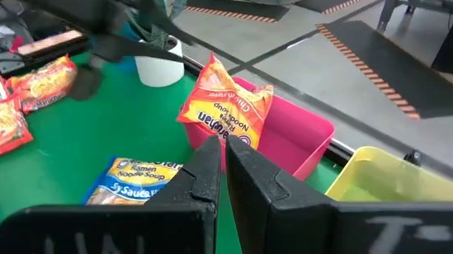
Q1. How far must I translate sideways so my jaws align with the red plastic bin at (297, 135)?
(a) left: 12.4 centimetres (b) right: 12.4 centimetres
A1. (b) right: 12.4 centimetres

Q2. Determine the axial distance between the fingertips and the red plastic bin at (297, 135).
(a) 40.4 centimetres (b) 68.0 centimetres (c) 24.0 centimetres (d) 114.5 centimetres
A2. (c) 24.0 centimetres

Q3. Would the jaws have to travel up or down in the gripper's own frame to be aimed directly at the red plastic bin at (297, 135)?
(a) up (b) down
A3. (b) down

